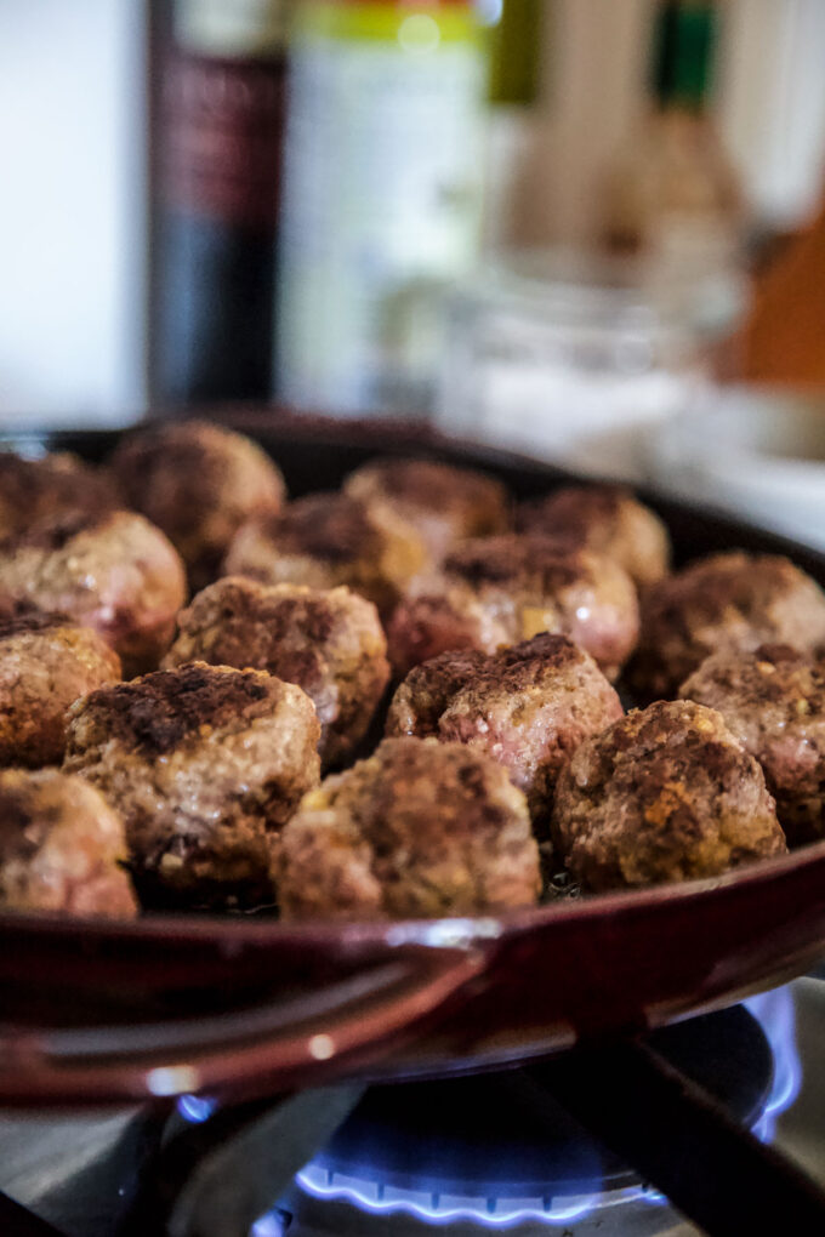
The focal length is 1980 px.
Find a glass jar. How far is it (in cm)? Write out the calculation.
Location: (580, 354)
Edge pixels: (442, 383), (737, 319)
Size in pixels = sqrt((737 - 442)**2 + (383 - 319)**2) = 302 px
Physical size ~ 9.9 cm
Distance = focal length * physical size / size in pixels = 1980 * 9.9 / 302 = 64.9 cm
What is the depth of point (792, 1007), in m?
0.38
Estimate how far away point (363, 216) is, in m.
0.67
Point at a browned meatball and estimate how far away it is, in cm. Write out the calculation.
Location: (409, 838)
Edge pixels: (278, 855), (528, 822)
Size in pixels = sqrt((528 - 278)**2 + (855 - 822)**2) = 252 px
Physical size ~ 3.8 cm
Distance = focal length * physical size / size in pixels = 1980 * 3.8 / 252 = 29.9 cm
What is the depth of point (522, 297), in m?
0.65
